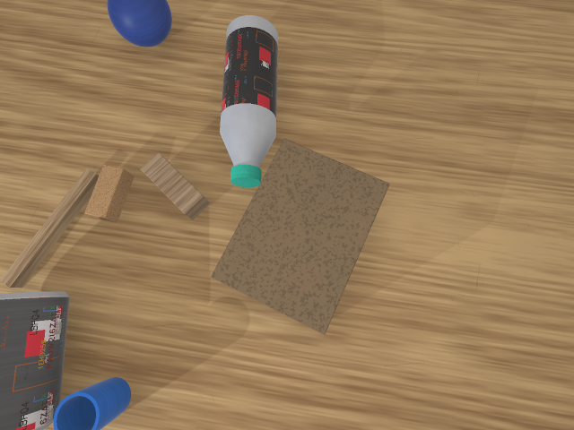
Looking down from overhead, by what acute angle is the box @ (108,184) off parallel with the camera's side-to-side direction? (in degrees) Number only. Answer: 77
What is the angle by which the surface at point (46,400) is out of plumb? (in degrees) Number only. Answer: 6
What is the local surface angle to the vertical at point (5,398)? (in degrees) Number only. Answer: 51
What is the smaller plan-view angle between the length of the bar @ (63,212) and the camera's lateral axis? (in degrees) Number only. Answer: 60
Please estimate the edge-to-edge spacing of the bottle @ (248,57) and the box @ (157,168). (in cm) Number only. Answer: 3.0
